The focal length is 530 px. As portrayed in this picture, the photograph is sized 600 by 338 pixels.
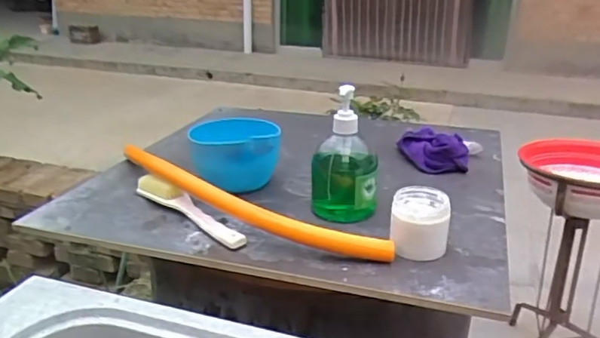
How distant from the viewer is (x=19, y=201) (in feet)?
6.220

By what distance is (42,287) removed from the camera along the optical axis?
609mm

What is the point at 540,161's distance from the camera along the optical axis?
5.429ft

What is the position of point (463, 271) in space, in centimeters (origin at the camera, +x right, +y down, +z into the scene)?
(17.7, 11.2, 57.5)

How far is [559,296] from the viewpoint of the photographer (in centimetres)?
164.7

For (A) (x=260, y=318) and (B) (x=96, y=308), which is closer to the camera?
(B) (x=96, y=308)

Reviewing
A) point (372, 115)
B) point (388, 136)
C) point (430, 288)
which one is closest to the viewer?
point (430, 288)

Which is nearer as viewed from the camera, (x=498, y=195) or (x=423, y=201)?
(x=423, y=201)

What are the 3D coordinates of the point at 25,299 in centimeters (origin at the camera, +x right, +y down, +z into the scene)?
(-30.5, 14.4, 58.8)

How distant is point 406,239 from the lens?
58.5 centimetres

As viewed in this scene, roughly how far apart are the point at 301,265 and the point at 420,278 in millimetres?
128

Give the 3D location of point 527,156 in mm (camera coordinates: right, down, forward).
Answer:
(697, -38, 1624)

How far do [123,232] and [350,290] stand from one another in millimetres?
299

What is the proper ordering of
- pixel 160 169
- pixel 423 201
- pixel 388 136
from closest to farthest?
pixel 423 201
pixel 160 169
pixel 388 136

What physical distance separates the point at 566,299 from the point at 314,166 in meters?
1.346

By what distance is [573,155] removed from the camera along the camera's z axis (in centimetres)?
168.5

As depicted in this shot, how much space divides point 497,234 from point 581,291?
126.3 centimetres

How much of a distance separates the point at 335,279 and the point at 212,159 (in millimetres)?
267

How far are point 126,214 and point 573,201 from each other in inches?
45.87

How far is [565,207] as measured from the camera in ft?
4.677

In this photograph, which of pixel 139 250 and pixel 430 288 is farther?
pixel 139 250

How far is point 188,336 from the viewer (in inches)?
21.67

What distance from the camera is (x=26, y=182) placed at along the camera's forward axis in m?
1.965
